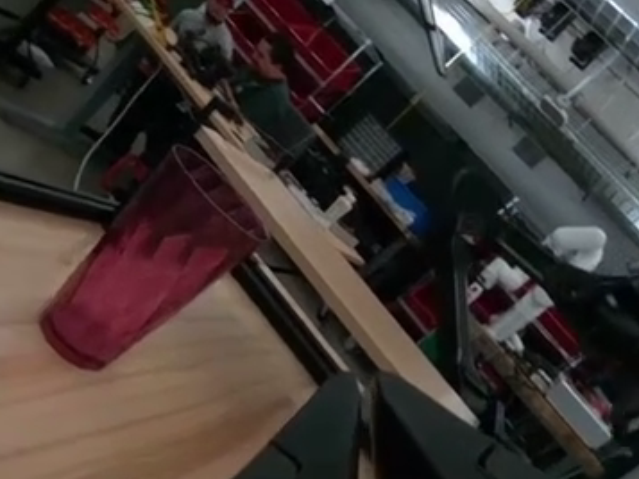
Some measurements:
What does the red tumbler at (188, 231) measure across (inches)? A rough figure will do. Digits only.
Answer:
3
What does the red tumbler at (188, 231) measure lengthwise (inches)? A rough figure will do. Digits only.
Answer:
7
